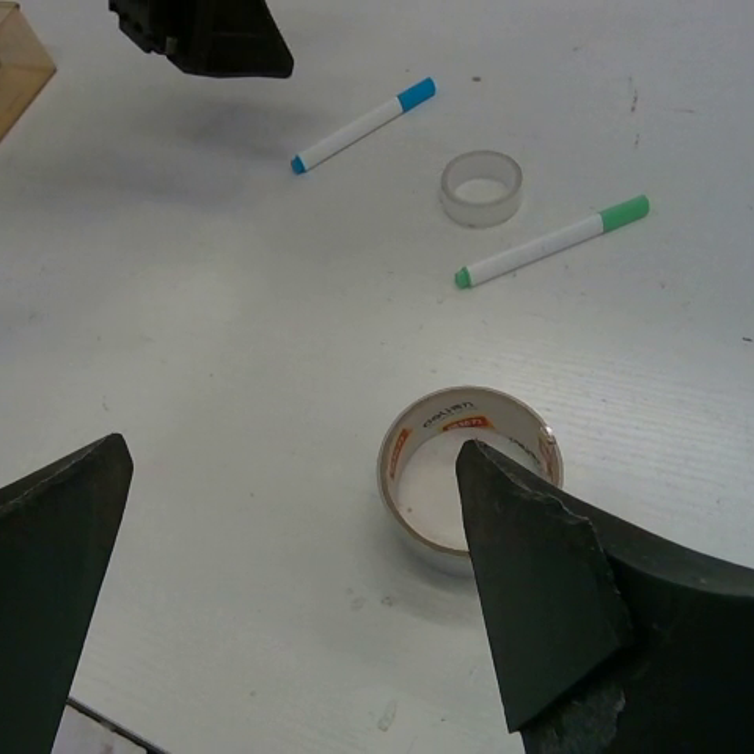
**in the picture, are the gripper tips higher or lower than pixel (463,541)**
higher

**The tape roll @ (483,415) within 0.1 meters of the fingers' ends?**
no

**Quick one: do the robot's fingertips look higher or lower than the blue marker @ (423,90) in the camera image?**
lower

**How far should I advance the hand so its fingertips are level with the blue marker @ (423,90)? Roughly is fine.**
38 centimeters

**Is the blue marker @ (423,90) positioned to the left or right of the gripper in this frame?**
right

